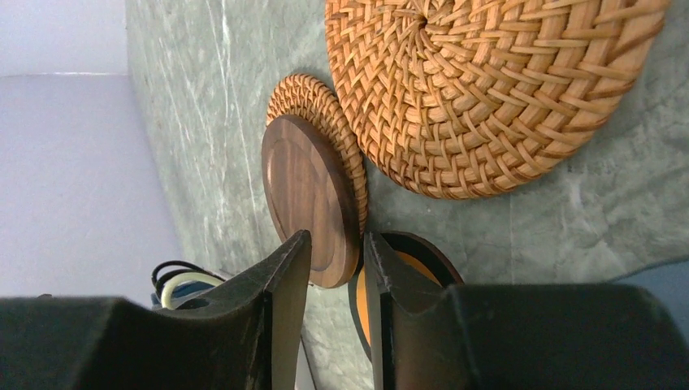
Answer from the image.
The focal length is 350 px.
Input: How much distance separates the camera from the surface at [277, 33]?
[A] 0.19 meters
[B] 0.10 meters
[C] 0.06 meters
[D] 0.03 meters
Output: [A]
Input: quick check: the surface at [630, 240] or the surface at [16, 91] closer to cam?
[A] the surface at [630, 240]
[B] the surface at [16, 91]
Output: [A]
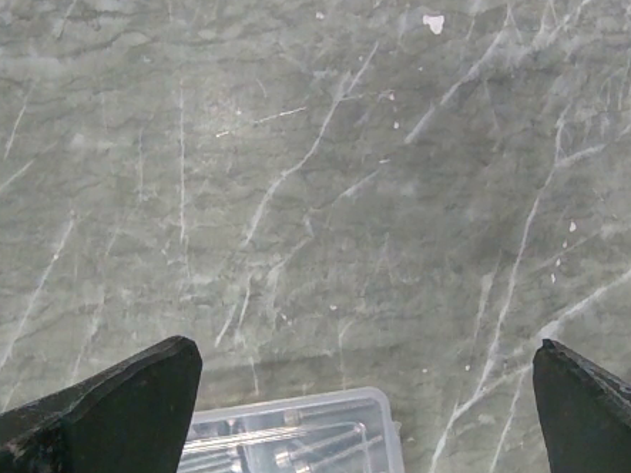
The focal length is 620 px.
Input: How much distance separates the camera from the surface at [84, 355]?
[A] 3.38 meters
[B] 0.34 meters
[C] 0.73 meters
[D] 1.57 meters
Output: [B]
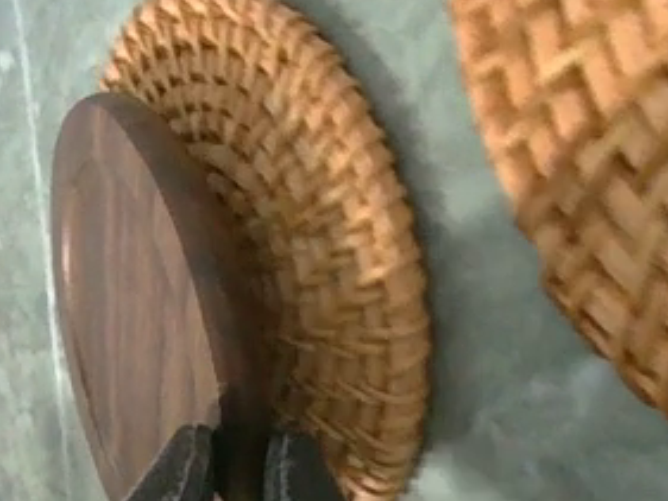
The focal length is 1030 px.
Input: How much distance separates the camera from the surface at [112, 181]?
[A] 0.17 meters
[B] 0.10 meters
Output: [A]
